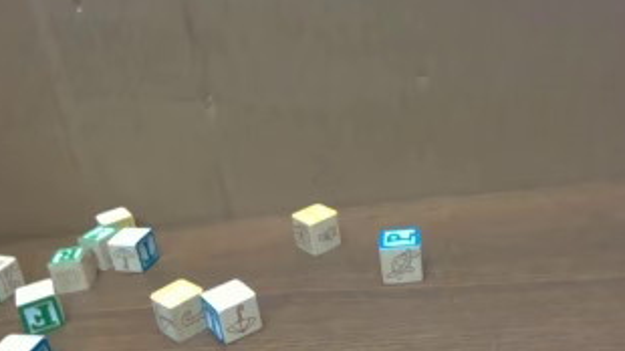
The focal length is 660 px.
Operator: Quick one: depth of the point at (359, 204)?
Robot: 638 millimetres
Operator: Which one is more distant from the lens: the point at (549, 255) or the point at (511, 77)?
Robot: the point at (511, 77)
Operator: Determine whether the point at (27, 281) is positioned at a distance of less than 450 millimetres from the camera. Answer yes or no.
Robot: no
Operator: How far away from the viewer does the point at (345, 333) sit?
Robot: 437 millimetres
